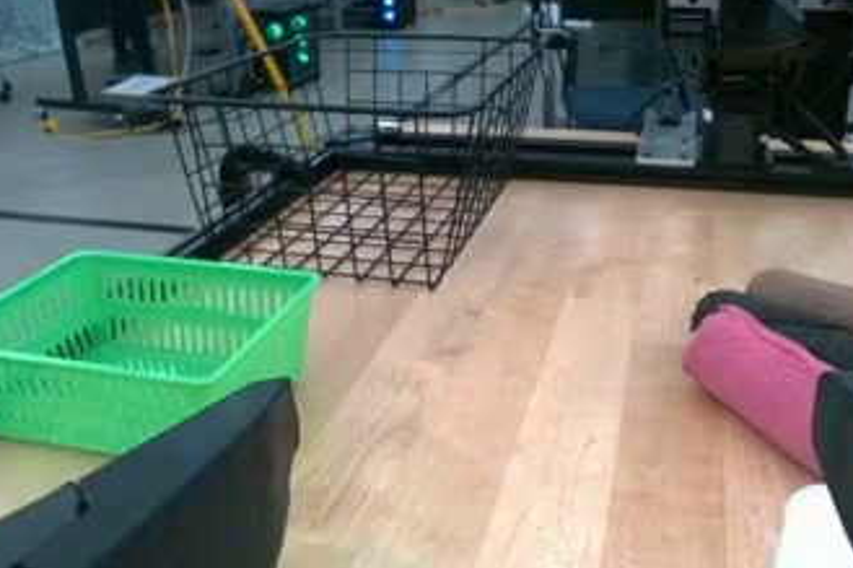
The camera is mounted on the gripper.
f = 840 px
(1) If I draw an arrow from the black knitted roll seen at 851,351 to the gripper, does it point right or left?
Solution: Left.
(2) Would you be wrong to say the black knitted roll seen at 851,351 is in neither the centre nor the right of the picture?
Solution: Yes.
